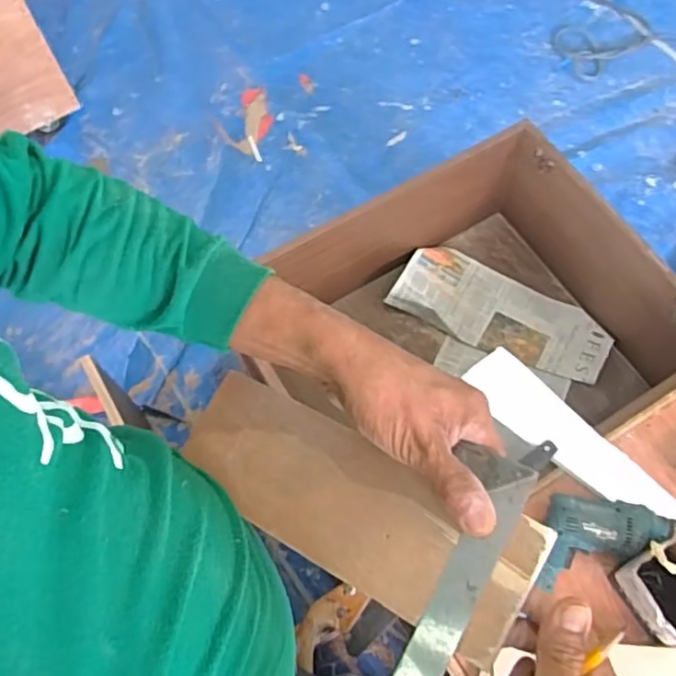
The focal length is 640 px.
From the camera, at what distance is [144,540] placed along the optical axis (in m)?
0.32

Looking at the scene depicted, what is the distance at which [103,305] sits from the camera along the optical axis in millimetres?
435

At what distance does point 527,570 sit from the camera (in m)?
0.37

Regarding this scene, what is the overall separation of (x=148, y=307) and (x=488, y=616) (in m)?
0.29

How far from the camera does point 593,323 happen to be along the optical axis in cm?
149.1

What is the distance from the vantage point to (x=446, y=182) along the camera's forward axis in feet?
4.62

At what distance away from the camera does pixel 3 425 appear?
10.16 inches

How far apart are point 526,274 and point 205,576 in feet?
4.47

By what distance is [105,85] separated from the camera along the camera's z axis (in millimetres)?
1976

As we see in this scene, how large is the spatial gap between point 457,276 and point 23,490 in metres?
1.38

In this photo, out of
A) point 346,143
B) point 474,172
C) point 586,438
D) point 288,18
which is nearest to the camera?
point 586,438

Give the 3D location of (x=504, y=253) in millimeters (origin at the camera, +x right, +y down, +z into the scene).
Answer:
(413, -208, 1596)

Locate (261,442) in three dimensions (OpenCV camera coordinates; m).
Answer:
(-0.056, 0.077, 0.464)

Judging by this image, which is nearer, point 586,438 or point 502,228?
point 586,438

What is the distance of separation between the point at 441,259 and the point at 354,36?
33.07 inches

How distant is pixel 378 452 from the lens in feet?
1.40

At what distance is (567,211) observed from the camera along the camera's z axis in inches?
55.80

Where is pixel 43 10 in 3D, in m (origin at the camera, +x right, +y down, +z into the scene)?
(-0.905, -1.004, 2.058)

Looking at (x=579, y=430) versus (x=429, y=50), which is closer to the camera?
(x=579, y=430)

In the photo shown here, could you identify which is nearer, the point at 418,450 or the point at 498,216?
the point at 418,450

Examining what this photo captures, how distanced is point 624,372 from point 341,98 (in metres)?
1.09

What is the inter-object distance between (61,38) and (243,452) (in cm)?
203.2

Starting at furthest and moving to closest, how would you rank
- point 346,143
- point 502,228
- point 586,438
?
point 346,143, point 502,228, point 586,438
